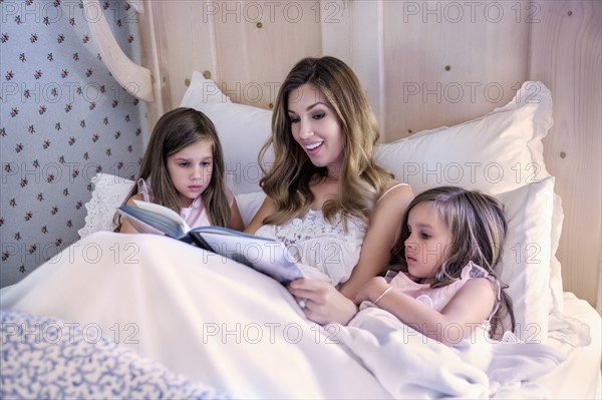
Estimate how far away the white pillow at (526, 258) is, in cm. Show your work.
Edge pixels: (527, 184), (527, 340)
Actual size ≈ 29.5 cm
Size in the image = 340 - 184 = 156 px
Focal length ≈ 600 px
Distance from the camera = focal length · actual size / size in the image = 600 · 29.5 / 156 = 113.5 cm
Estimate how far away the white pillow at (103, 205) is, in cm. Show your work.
Edge pixels: (101, 172), (84, 237)
Actual size ≈ 18.4 cm
Size in the image = √((101 - 84)² + (237 - 172)²) = 67 px
Distance from the camera = focal length · actual size / size in the image = 600 · 18.4 / 67 = 164.8 cm
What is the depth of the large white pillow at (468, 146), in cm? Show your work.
Edge pixels: (381, 165), (550, 92)
Actual size ≈ 41.6 cm
Size in the image = √((550 - 381)² + (165 - 92)²) = 184 px
Distance from the camera = focal length · actual size / size in the image = 600 · 41.6 / 184 = 135.7 cm
